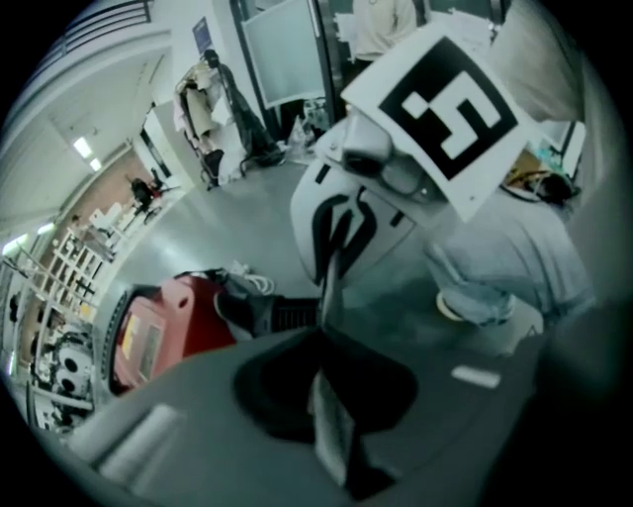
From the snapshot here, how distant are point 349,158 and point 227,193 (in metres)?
1.54

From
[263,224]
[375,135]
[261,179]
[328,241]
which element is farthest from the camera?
[261,179]

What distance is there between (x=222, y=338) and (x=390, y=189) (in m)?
0.21

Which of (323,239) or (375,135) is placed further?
(323,239)

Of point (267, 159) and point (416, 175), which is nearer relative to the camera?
point (416, 175)

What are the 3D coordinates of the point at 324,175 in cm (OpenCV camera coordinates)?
(0.5, -6.6, 11.6)

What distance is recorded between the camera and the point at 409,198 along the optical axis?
0.11 meters

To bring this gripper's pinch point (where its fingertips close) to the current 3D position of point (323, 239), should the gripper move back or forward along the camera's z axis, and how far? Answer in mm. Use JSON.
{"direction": "forward", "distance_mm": 39}

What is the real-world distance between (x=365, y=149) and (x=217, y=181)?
6.360ft

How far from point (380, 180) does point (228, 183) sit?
5.947ft

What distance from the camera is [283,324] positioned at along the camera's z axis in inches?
5.81

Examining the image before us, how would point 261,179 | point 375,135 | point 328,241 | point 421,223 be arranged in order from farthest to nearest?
point 261,179, point 328,241, point 421,223, point 375,135

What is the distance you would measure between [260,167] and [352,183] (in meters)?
1.63

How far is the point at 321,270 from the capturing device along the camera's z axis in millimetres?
150

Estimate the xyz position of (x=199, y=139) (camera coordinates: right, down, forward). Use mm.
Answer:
(-1443, -1389, 1237)

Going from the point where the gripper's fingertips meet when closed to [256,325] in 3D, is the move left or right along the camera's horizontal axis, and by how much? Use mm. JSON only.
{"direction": "left", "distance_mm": 75}

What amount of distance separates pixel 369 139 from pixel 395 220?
71 millimetres

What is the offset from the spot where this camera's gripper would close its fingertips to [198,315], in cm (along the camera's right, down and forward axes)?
(-12.4, 0.6, 0.4)

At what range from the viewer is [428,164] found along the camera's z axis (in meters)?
0.08

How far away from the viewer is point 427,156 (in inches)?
2.93

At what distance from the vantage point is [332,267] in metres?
0.15

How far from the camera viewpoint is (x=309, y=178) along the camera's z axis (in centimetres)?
11.8

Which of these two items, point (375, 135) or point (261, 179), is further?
point (261, 179)

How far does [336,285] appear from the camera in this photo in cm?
14.4

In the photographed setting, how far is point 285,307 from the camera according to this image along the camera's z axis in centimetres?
15.4

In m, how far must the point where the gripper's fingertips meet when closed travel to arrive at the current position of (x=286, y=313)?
0.06

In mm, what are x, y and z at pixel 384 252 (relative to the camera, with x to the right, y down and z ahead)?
(61, -2, 132)
